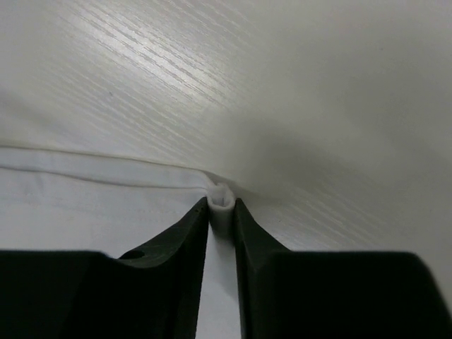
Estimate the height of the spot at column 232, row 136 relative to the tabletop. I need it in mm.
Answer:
0 mm
